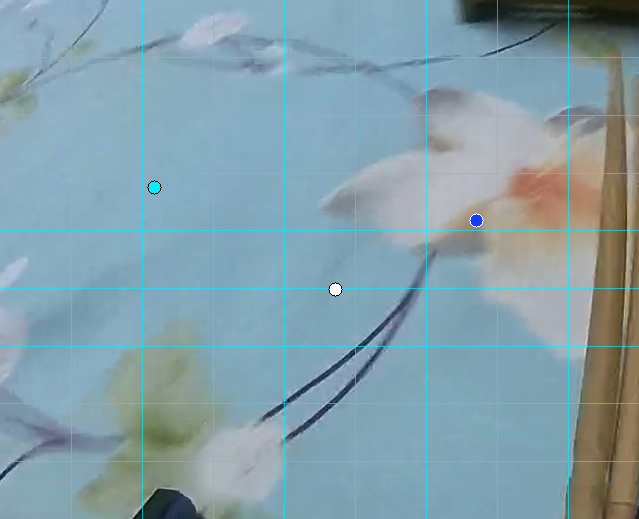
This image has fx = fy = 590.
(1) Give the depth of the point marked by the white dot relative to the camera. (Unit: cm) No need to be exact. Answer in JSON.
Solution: {"answer_cm": 15}
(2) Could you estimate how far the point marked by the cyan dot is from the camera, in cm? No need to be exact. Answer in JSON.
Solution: {"answer_cm": 19}
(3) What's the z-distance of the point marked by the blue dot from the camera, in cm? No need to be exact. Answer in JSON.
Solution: {"answer_cm": 16}
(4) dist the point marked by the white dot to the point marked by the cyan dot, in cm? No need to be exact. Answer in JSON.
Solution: {"answer_cm": 8}
